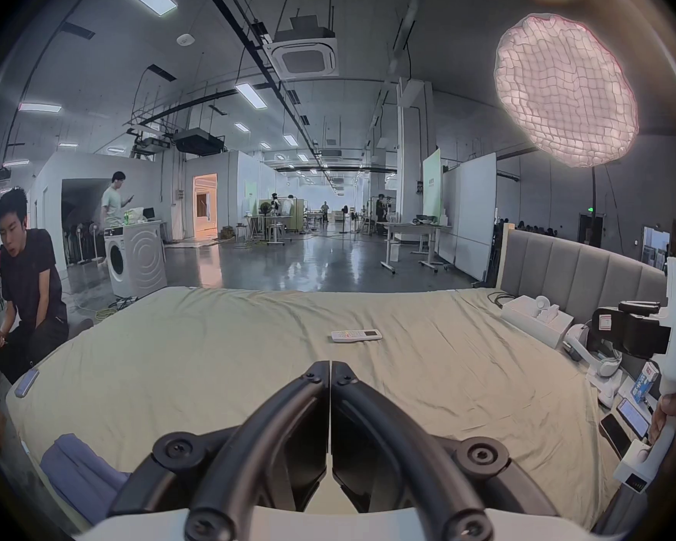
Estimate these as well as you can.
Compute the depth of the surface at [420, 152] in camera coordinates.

About 5.319 meters.

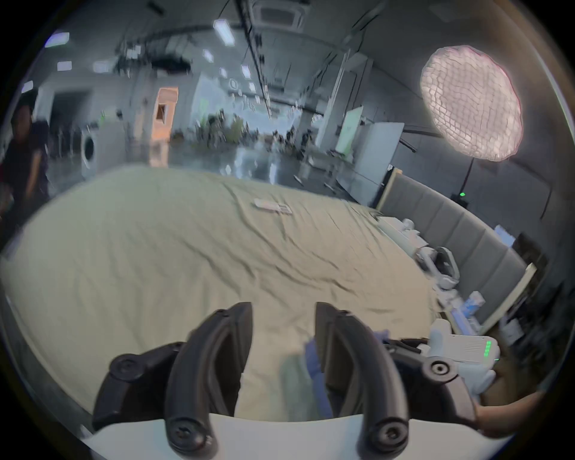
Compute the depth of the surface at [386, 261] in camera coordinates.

About 0.596 meters.

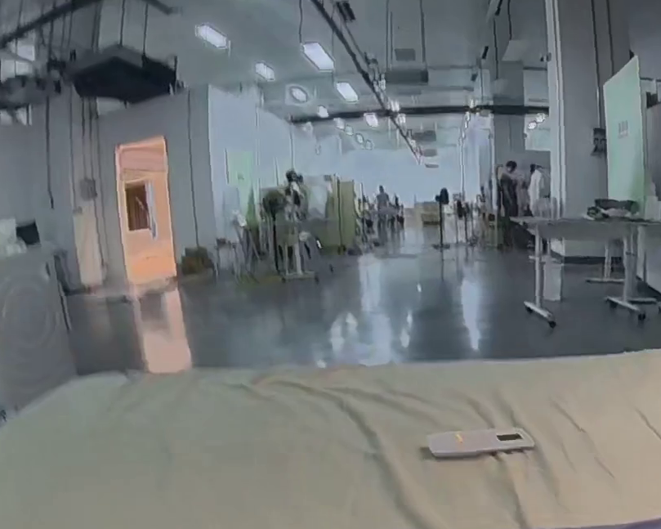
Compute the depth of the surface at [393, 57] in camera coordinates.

About 7.420 meters.

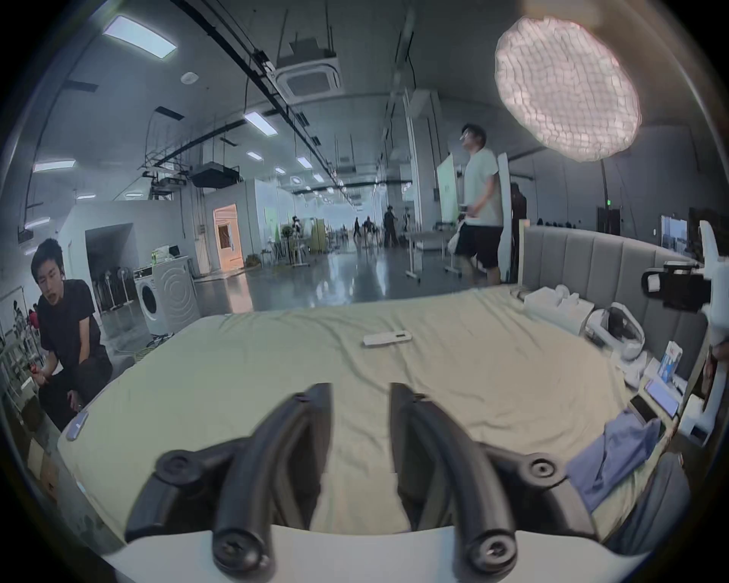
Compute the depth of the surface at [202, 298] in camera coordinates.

About 3.606 meters.

